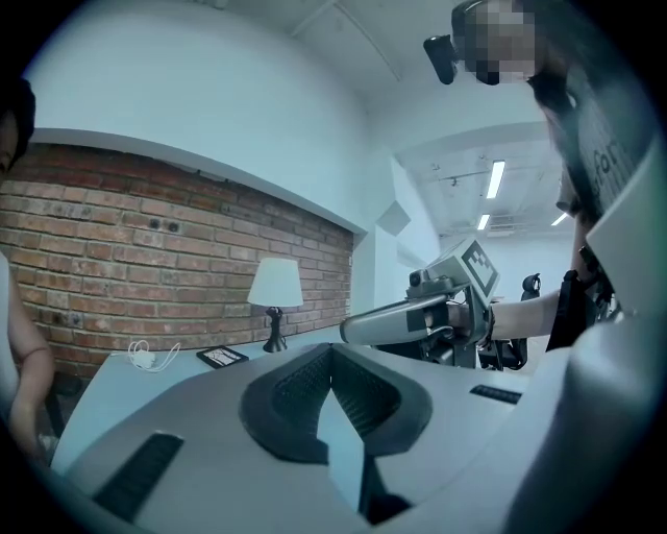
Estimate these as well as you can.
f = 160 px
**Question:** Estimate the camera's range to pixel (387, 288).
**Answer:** 46.1 inches or so.

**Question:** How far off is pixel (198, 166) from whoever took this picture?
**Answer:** It's 15.7 inches away.

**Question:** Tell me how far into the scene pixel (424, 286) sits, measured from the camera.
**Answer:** 6.6 inches from the camera.

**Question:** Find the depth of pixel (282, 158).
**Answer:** 23.4 inches or so.

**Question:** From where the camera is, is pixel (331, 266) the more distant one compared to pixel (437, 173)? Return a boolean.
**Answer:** False

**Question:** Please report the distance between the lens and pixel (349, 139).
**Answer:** Around 39.5 inches.

